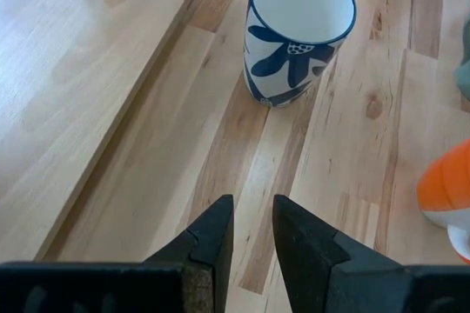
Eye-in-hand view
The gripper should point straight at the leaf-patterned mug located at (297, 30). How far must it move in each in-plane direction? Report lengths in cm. 3.7 right and 7.3 up
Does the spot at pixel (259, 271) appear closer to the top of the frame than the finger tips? no
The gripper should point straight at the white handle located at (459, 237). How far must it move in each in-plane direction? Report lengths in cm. 17.9 right and 8.4 down
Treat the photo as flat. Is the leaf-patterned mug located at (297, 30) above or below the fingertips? above
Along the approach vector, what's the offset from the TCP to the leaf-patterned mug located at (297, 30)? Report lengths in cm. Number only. 12.6
